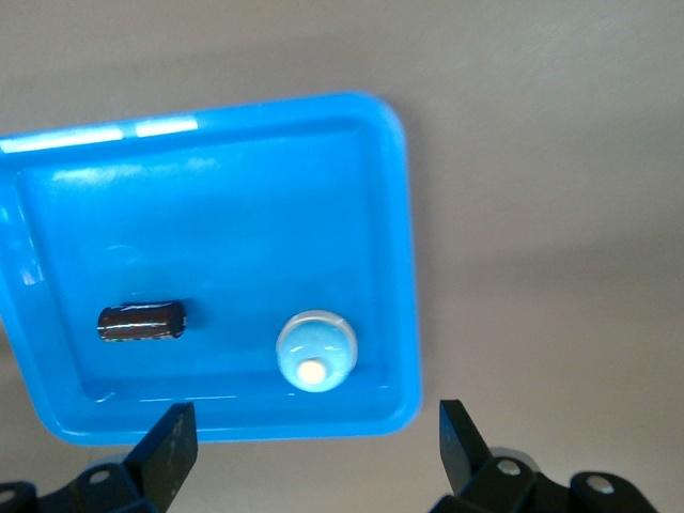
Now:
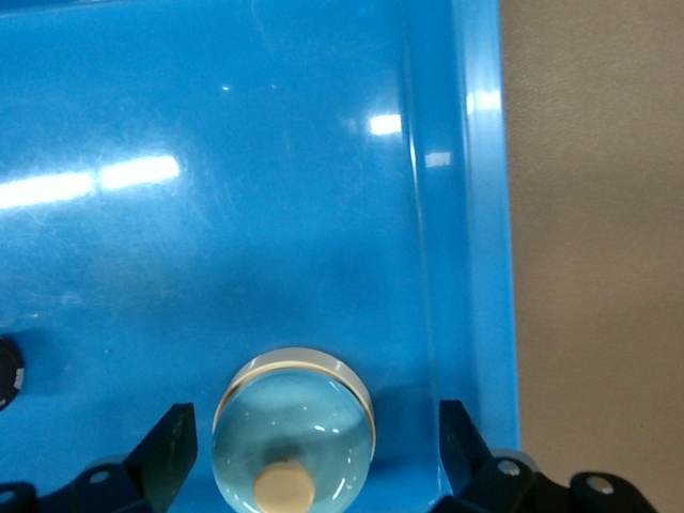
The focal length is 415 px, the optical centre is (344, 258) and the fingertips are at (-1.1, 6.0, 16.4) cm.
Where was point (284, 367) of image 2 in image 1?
[313, 319]
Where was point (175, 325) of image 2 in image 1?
[259, 297]
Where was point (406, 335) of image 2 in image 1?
[371, 307]
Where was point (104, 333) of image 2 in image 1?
[224, 300]
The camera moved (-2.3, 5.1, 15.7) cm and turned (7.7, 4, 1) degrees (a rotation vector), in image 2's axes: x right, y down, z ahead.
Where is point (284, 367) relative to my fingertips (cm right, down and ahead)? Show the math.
Match in image 1: (313, 319)
Lens distortion: small, but there's too little parallax to triangulate reliably
Estimated depth ≈ 15.8 cm
Right of the camera = (x − centre x) × depth / focal length = (284 − 344) × 15.8 / 415 = -2.3 cm
Down from the camera = (y − centre y) × depth / focal length = (367 − 258) × 15.8 / 415 = 4.1 cm
From the fingertips = (right, down, depth) − fingertips = (-2.3, 4.1, 15.8) − (-1.1, 6.0, 16.4) = (-1.2, -1.9, -0.6) cm
If I closed now, would that point be between the fingertips? no
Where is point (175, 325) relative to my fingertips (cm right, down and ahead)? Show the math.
Match in image 1: (259, 297)
Lens distortion: small
Corrected for the turn = (259, 297) rotated by (-7.7, -4, -1) degrees = (227, 357)
Shift in x = 227 − 175 = 52 px
Pixels from centre = 227 − 344 = -117 px
Depth = (focal length × move right − pixels from centre × move ahead) / shift = (415 × (-2.3) − (-117) × 15.7) / 52 = (-954.5 − (-1836.9)) / 52 = 882.4 / 52 = 17.0 cm
Right of the camera = (x − centre x) × depth / focal length = (175 − 344) × 17.0 / 415 = -6.9 cm
Down from the camera = (y − centre y) × depth / focal length = (325 − 258) × 17.0 / 415 = 2.7 cm
From the fingertips = (right, down, depth) − fingertips = (-6.9, 2.7, 17.0) − (-1.1, 6.0, 16.4) = (-5.8, -3.3, 0.6) cm
If I closed now, would that point be between the fingertips? no
